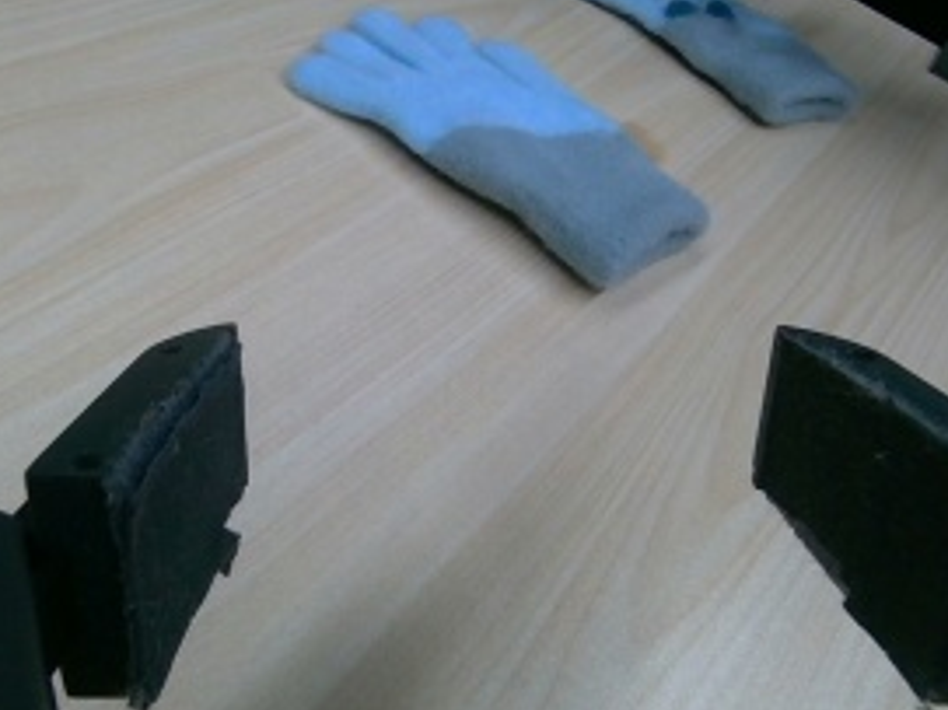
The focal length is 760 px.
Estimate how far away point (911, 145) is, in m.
0.319
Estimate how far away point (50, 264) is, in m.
0.175
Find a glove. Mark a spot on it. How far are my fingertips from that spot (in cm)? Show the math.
Where the fingertips would meet: at (502, 376), depth ≈ 11.4 cm
Glove: at (460, 96), depth ≈ 23.7 cm
Ahead = object depth − fingertip depth = 23.7 − 11.4 = 12.3 cm
Right of the fingertips ≈ -0.3 cm
Down from the fingertips ≈ -7.9 cm
Distance = √(ahead² + right² + down²) = √(12.3² + (-0.3)² + (-7.9)²) = 14.6 cm
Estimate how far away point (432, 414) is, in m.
0.174
